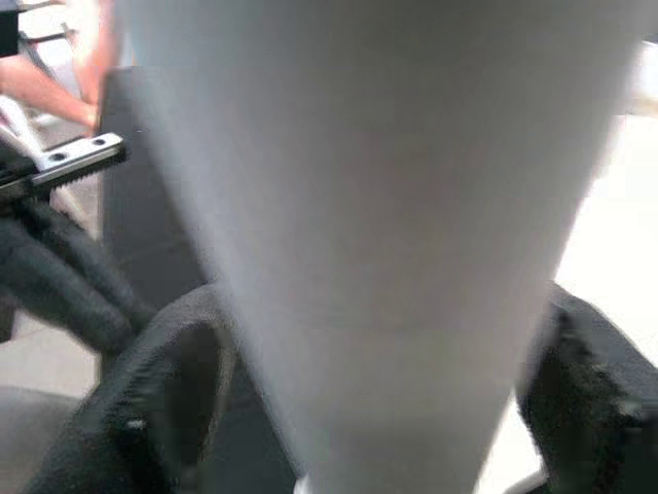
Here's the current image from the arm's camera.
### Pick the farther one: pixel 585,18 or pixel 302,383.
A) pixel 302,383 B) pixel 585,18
A) pixel 302,383

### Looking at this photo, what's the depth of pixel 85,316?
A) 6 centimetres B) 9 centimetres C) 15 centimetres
C) 15 centimetres

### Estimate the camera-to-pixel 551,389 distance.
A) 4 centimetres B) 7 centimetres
B) 7 centimetres

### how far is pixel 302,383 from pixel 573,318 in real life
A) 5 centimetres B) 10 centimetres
A) 5 centimetres

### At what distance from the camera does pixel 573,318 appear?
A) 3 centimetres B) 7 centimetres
B) 7 centimetres

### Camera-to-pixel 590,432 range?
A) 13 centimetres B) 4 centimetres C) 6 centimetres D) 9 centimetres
C) 6 centimetres

